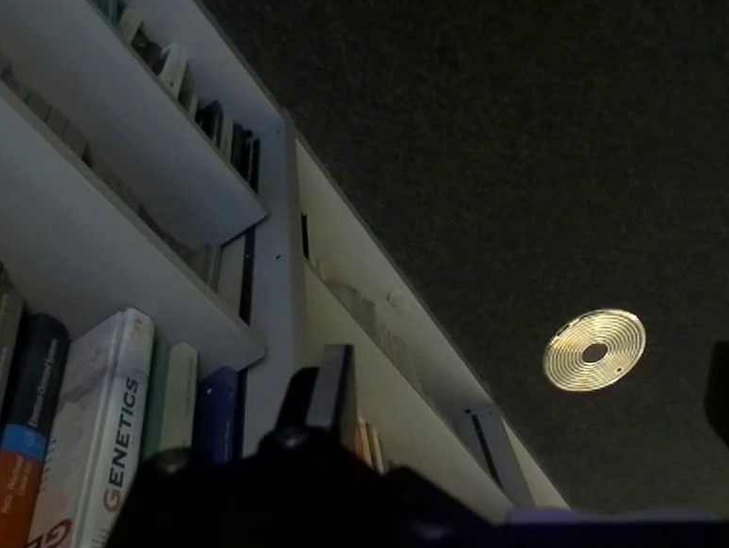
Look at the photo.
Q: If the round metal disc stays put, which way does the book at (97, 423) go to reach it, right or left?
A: right
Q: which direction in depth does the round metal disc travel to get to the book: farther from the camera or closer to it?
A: closer
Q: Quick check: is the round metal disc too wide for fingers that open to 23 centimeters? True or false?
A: True.
